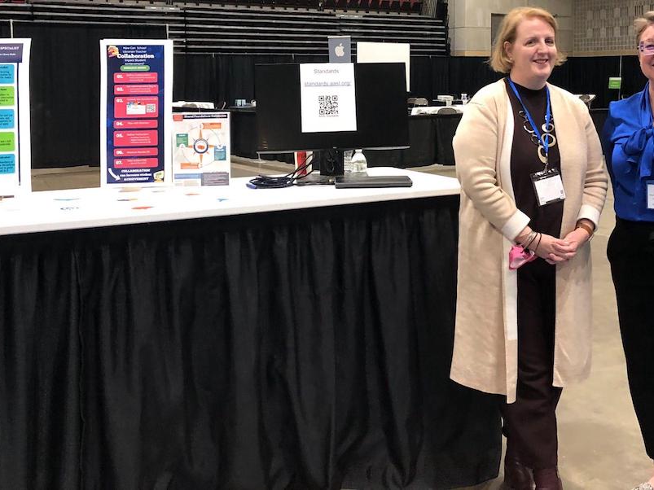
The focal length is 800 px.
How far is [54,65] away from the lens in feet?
37.7

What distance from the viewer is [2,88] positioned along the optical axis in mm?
2277

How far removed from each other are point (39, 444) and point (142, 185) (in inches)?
34.5

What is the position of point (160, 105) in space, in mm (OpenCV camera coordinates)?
(-518, -436, 2517)

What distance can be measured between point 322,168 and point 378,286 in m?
0.54

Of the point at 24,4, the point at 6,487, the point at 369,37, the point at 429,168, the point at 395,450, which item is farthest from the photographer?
the point at 369,37

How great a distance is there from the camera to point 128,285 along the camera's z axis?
6.58 feet

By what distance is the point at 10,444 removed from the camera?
1.90 m

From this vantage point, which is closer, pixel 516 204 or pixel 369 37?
pixel 516 204

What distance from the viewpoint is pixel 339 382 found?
2.30m

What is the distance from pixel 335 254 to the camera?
226cm

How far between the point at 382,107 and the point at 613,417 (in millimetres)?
1414

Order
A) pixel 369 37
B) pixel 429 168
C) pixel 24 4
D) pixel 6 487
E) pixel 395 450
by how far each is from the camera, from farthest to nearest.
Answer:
pixel 369 37 → pixel 24 4 → pixel 429 168 → pixel 395 450 → pixel 6 487

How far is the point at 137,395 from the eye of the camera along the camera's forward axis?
2.02m

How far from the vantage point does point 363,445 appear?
2.34m

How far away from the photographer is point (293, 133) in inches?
102

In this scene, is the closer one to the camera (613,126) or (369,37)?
(613,126)

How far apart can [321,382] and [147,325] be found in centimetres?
52

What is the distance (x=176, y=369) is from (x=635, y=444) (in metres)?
1.59

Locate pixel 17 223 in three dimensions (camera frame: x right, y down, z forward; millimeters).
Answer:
(-701, -49, 1843)

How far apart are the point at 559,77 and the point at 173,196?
1669 cm

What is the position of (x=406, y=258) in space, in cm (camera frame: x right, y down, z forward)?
(23, 4, 231)
